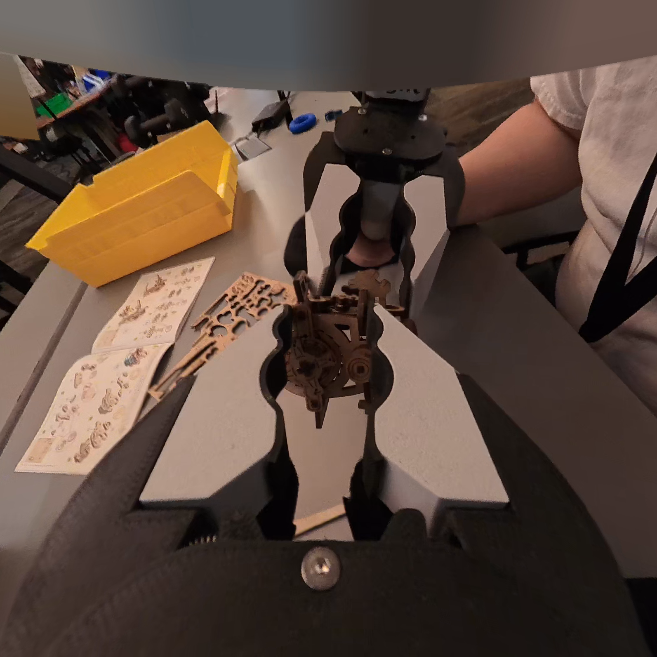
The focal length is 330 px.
1. camera to the spot at pixel (429, 235) distance pls
Use inches.
7.3 inches
2. Compute the depth difference, the spot at pixel (441, 350) minus the spot at pixel (316, 548). Use inches.
8.4 inches
3. How far is the spot at pixel (229, 351) located from the spot at pixel (197, 436) in inches?
1.3 inches
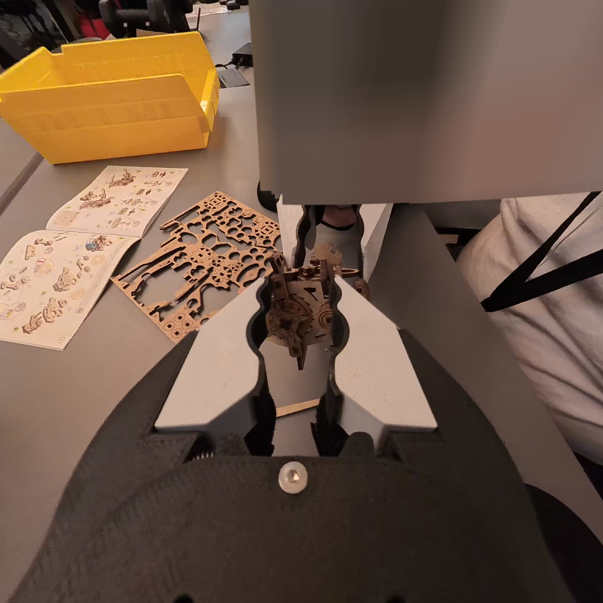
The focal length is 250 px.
4. camera to the spot at pixel (4, 221) distance pls
Use inches.
13.9 inches
5. Compute the depth difference, the spot at pixel (261, 237) minus the spot at pixel (284, 213). Use inches.
5.0 inches
6. How far is the spot at pixel (162, 41) located from the spot at pixel (467, 254) in inches?
24.9 inches
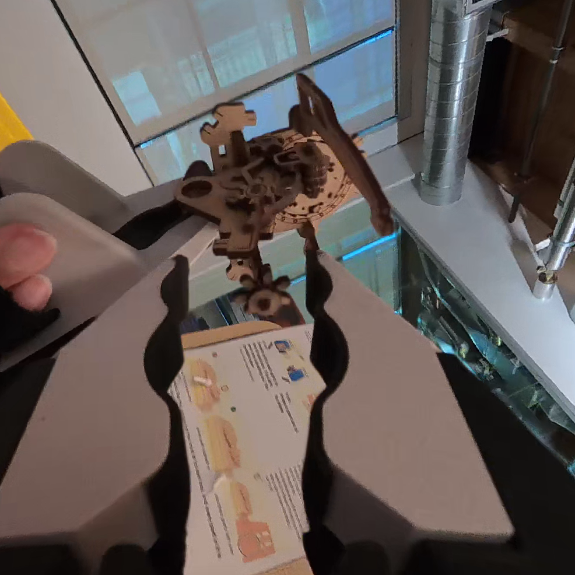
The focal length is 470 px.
7. camera to the spot at pixel (193, 245) distance pls
Use inches.
6.3 inches
8. Compute the depth difference, the spot at pixel (279, 109) minus the spot at pixel (262, 30). Use inches.
18.2 inches
9. How far is the spot at pixel (263, 568) located from the spot at pixel (555, 518) in inches?
18.2 inches
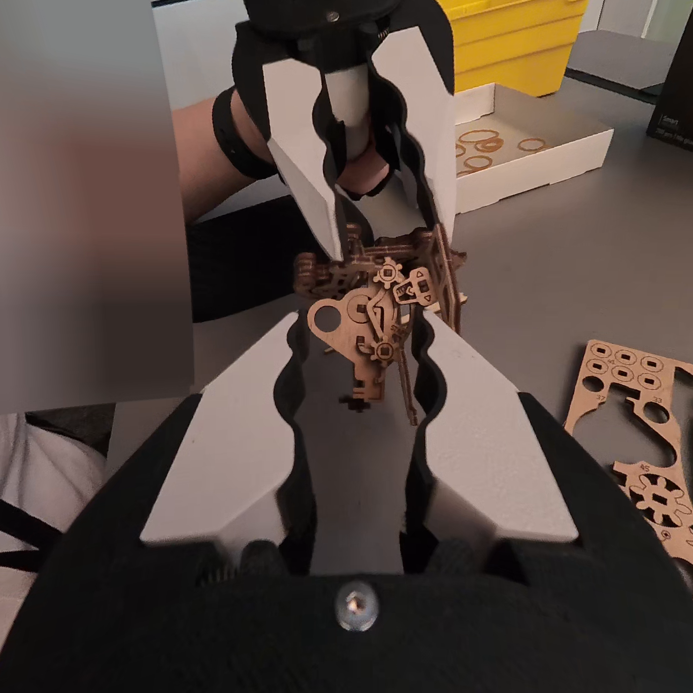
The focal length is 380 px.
10. camera to the spot at pixel (239, 81) distance pls
Use inches.
6.5 inches
11. Compute the depth difference, the spot at pixel (557, 10) minus the spot at pixel (612, 525). Use inches.
13.3 inches
12. How far is the spot at pixel (612, 525) located from the spot at pixel (431, 677) in inches?
1.6 inches
